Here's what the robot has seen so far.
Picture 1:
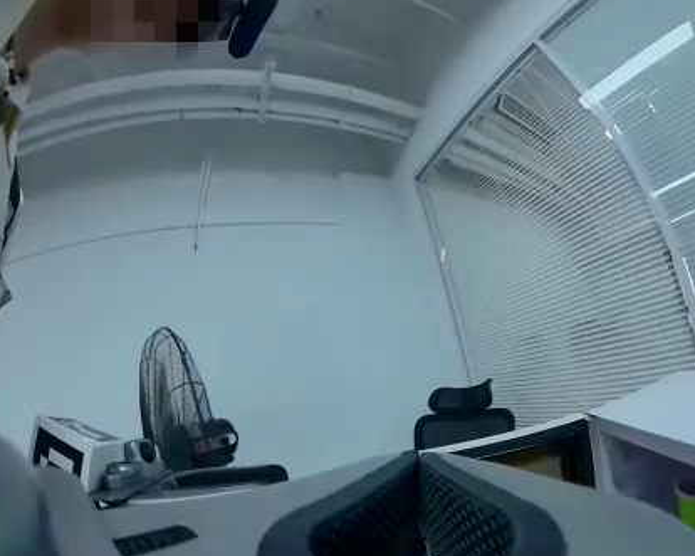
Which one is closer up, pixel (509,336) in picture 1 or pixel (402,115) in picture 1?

Pixel (509,336) in picture 1.

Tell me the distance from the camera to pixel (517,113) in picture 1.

0.96 m.

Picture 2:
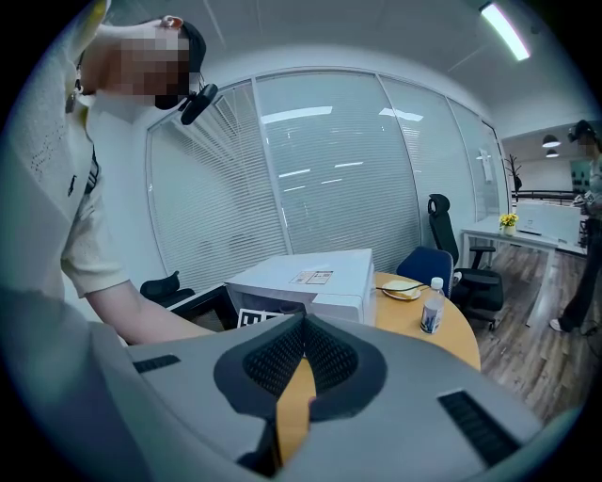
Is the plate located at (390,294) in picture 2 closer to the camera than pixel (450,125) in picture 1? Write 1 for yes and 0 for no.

1

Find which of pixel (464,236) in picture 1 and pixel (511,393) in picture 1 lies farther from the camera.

Pixel (464,236) in picture 1.

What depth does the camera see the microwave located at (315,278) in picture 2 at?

0.34 m.

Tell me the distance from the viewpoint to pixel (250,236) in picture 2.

0.96 m.

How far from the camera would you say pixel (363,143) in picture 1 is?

2.24 m.

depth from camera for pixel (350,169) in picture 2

0.93 m.

